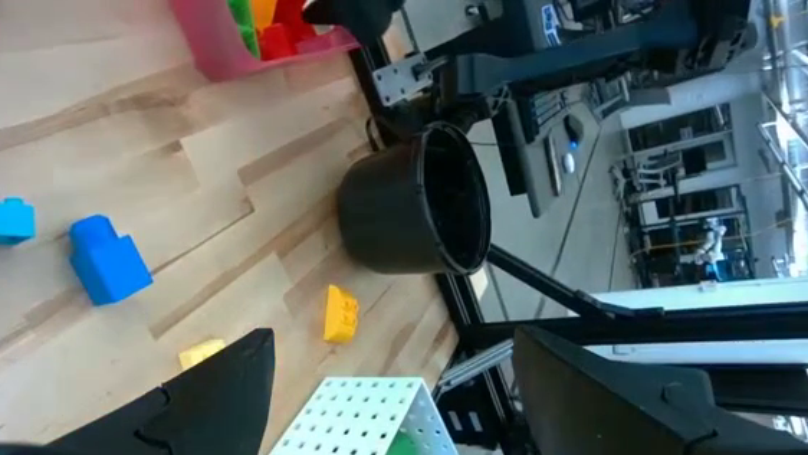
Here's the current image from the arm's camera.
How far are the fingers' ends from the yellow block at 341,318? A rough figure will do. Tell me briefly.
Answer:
From the end effector fingertips to the yellow block at 341,318 it is 41 cm.
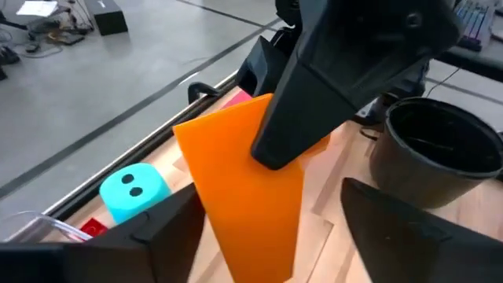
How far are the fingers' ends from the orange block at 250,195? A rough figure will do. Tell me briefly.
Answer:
From the end effector fingertips to the orange block at 250,195 it is 2 cm.
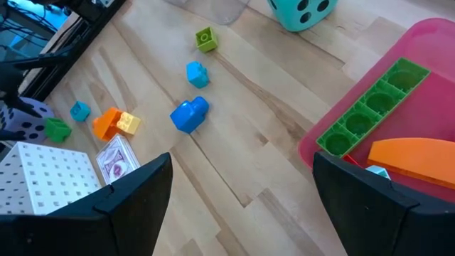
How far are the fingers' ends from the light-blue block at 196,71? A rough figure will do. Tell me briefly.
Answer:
From the end effector fingertips to the light-blue block at 196,71 it is 29 cm.
